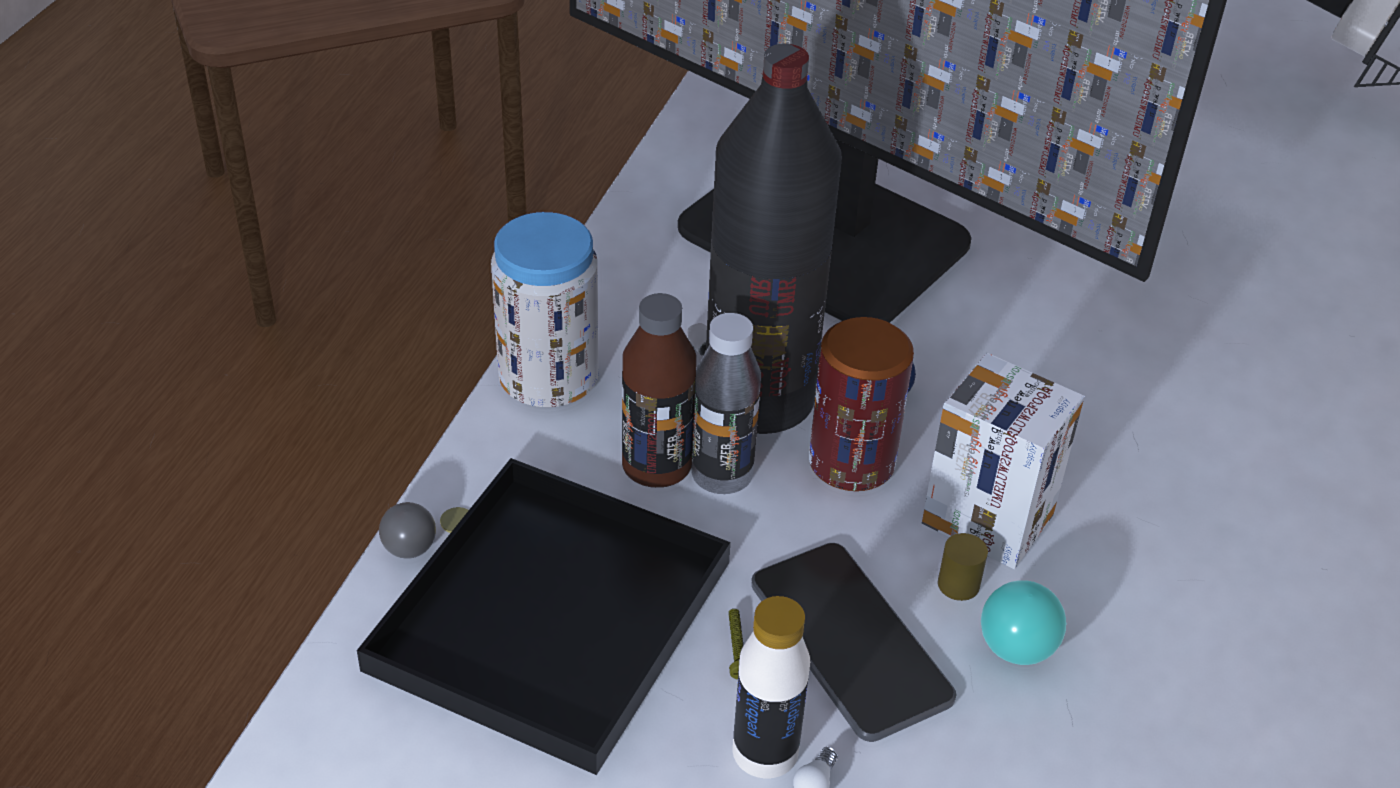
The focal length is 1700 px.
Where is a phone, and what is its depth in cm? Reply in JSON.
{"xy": [858, 643], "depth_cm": 115.4}
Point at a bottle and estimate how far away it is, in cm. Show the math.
Location: (771, 690)
Edge pixels: (738, 684), (806, 690)
Apparent size = √((806 − 738)² + (690 − 684)²) = 68 px
Real size ≈ 4.1 cm
Distance = focal length × real size / apparent size = 1700 × 4.1 / 68 = 102.5 cm
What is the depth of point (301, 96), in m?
2.85
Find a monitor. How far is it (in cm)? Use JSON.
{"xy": [962, 117], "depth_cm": 131.4}
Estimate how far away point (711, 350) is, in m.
1.19
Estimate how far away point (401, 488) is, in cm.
220.5
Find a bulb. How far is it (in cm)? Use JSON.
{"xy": [816, 770], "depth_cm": 106.2}
